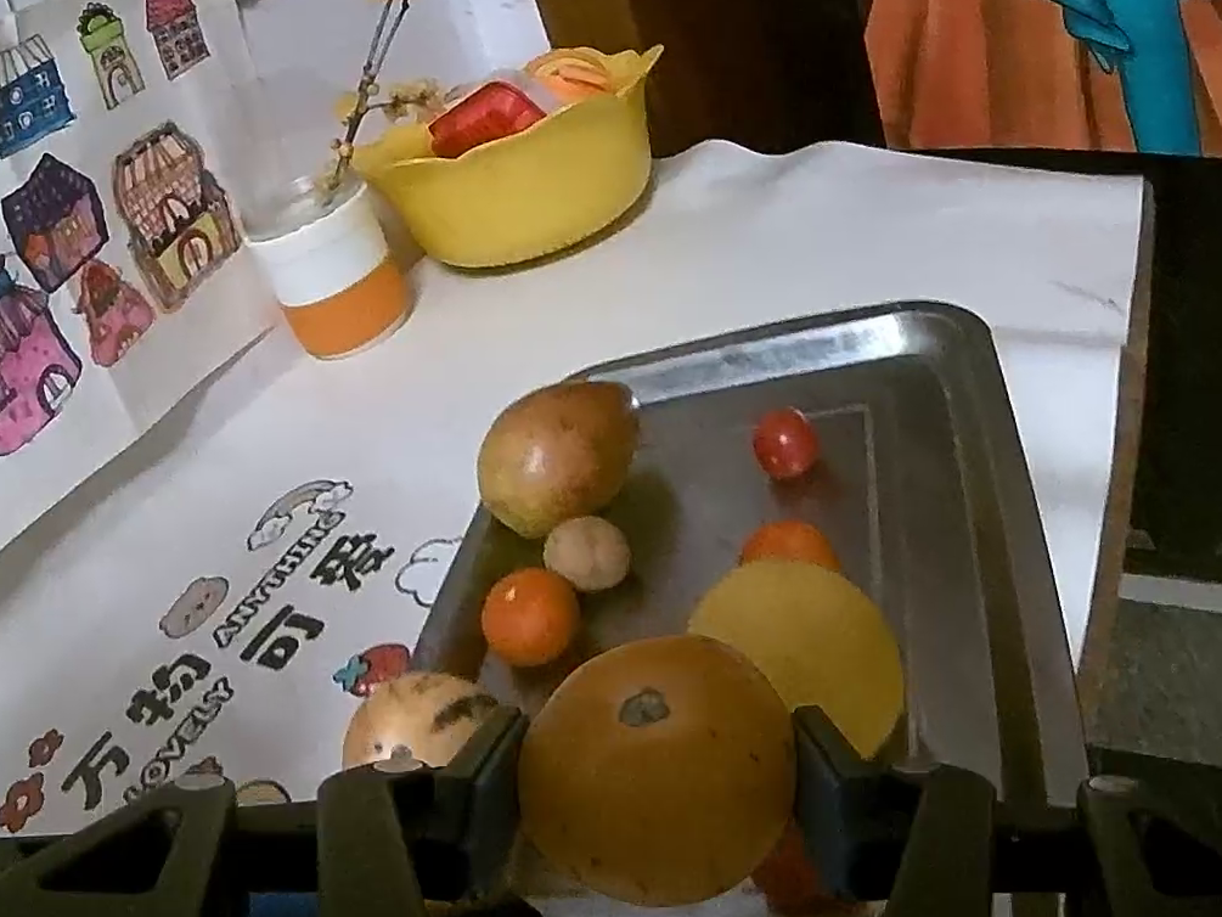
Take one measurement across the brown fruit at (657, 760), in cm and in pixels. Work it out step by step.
Real span ≈ 4.0 cm
Edges: (657, 639), (657, 905)
Apparent span = 905 - 639 = 266 px
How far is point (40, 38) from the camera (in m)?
0.367
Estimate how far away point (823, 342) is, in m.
0.377
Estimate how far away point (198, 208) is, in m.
0.487
